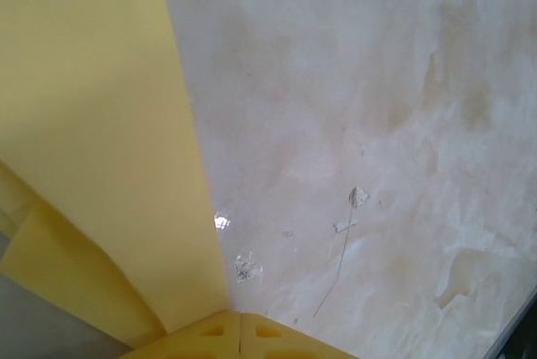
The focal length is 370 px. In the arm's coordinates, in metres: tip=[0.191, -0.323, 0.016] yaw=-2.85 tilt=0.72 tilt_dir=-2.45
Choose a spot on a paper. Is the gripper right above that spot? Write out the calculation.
Paper: at (76, 119)
Spot straight below the gripper: (232, 326)
Error right in the picture ≈ -0.036 m
Error up in the picture ≈ 0.053 m
Picture right, in the arm's axes = (cos(yaw), sin(yaw)) = (cos(-2.85), sin(-2.85)) = (-0.958, -0.287)
Picture up, in the arm's axes = (-sin(yaw), cos(yaw)) = (0.287, -0.958)
Move = error right · picture right + error up · picture up = -0.036 · (-0.958, -0.287) + 0.053 · (0.287, -0.958) = (0.050, -0.040) m
New position = tip + move = (0.191, -0.323) + (0.050, -0.040) = (0.241, -0.363) m
Length of the move = √(0.050² + (-0.040)²) = 0.064 m
Lined up (within 0.02 m)? 0.064 ≥ 0.02, so no
